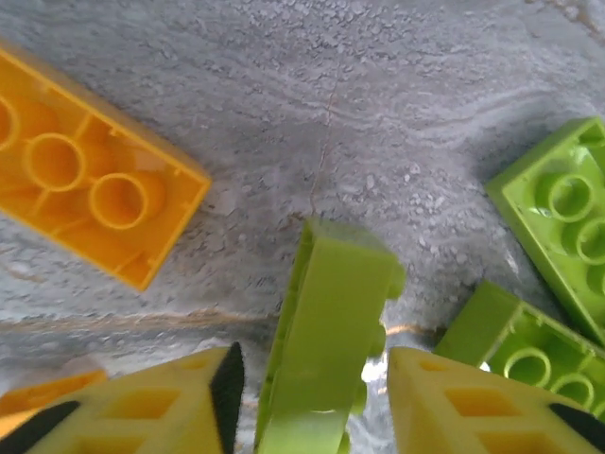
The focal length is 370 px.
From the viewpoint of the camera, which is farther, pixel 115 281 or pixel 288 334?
pixel 115 281

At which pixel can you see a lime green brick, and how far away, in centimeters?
(331, 303), 8.2 centimeters

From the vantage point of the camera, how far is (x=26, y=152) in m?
0.081

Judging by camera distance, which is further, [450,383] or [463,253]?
[463,253]

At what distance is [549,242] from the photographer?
10.6 cm

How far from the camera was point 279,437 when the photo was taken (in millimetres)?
88

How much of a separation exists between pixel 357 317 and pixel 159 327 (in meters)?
0.066

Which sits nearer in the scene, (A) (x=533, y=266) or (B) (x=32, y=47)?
(B) (x=32, y=47)

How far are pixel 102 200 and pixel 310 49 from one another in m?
0.066

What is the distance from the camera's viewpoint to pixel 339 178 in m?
0.109

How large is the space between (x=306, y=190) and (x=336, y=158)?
0.013m

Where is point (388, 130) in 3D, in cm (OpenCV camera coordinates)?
(2.4, -2.8, 10.7)

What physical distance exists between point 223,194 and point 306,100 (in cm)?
3.6

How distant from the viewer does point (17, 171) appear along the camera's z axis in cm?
8.4

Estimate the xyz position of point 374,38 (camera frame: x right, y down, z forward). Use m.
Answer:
(0.019, -0.052, 0.102)

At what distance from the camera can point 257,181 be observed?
0.107m

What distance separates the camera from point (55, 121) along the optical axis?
8.8 cm

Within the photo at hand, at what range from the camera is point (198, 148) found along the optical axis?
10.4 cm

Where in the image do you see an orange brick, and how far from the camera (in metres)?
(85, 180), 0.084 metres
